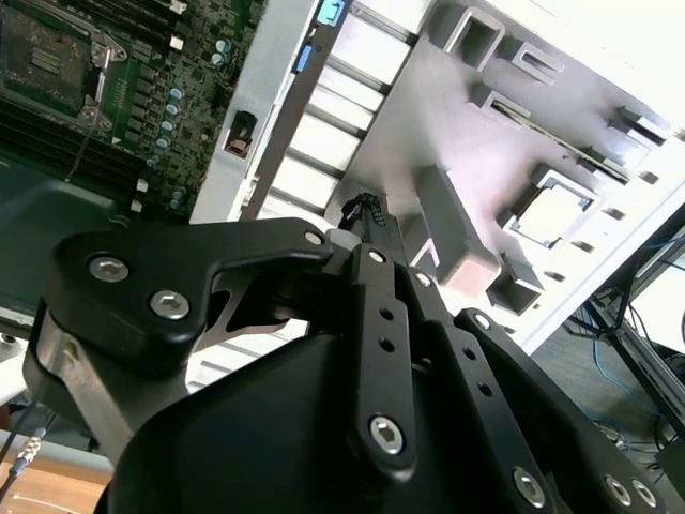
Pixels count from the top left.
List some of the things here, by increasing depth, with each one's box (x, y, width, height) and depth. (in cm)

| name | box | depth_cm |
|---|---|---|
| black metal frame | [25, 203, 641, 311] | 7.2 |
| black metal frame | [240, 0, 113, 221] | 29.5 |
| green computer motherboard | [0, 0, 267, 222] | 31.6 |
| black metal frame | [584, 300, 101, 139] | 120.9 |
| black metal frame | [630, 241, 55, 60] | 123.4 |
| black metal frame | [597, 205, 88, 95] | 130.7 |

